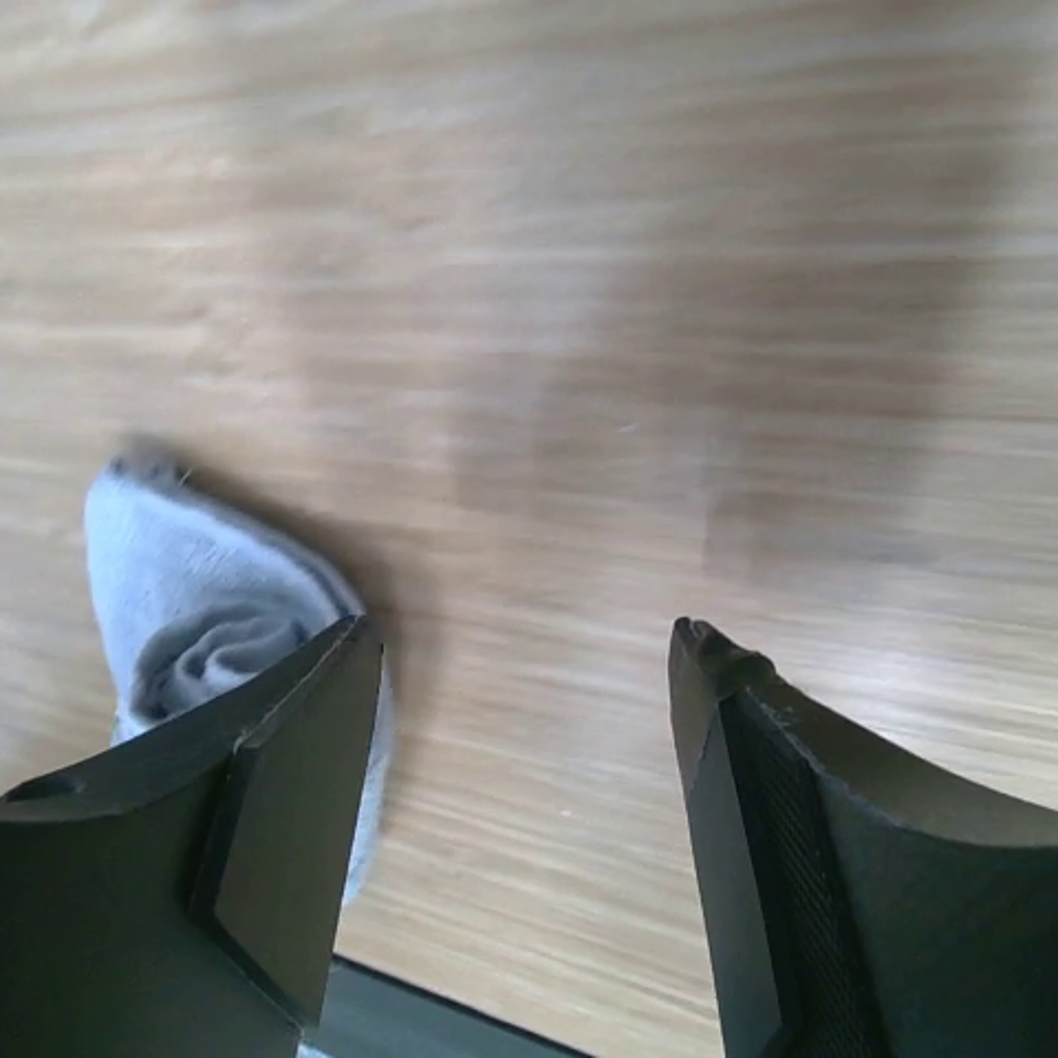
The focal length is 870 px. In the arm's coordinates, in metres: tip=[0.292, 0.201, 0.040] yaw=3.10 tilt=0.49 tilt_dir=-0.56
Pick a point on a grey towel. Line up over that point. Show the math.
Grey towel: at (203, 594)
Going straight down, the gripper lands at: (584, 542)
Error right in the image ~ -0.094 m
Error up in the image ~ -0.037 m
Image right, in the arm's axes = (cos(yaw), sin(yaw)) = (cos(3.10), sin(3.10)) = (-0.999, 0.042)
Image up, in the arm's axes = (-sin(yaw), cos(yaw)) = (-0.042, -0.999)
Move = error right * image right + error up * image up = -0.094 * (-0.999, 0.042) + (-0.037) * (-0.042, -0.999) = (0.095, 0.033) m
Target = tip + move = (0.292, 0.201) + (0.095, 0.033) = (0.387, 0.234) m
Distance to move = sqrt(0.095**2 + 0.033**2) = 0.101 m
Already lined up (within 0.02 m)? 0.101 >= 0.02, so no
